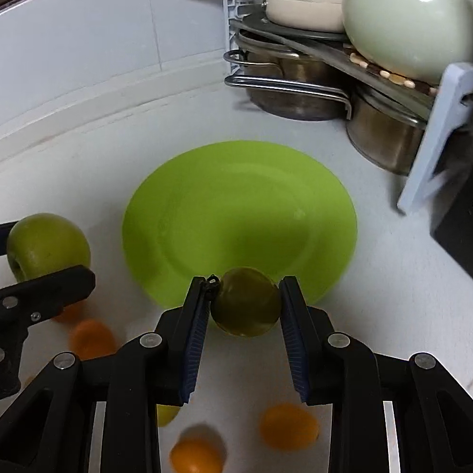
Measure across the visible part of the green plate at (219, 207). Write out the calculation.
Physical span ≈ 22.0 cm
Edges: (122, 227), (355, 218)
Span in the image = √((355 − 122)² + (227 − 218)²) = 233 px
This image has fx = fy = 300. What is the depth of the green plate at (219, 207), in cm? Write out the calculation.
Depth = focal length × physical span ÷ span in the image = 300 × 22.0 ÷ 233 = 28.3 cm
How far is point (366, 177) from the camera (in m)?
0.330
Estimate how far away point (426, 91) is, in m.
0.218
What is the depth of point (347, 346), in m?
0.071
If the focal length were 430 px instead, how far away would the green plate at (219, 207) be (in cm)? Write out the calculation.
Depth = focal length × physical span ÷ span in the image = 430 × 22.0 ÷ 233 = 40.6 cm
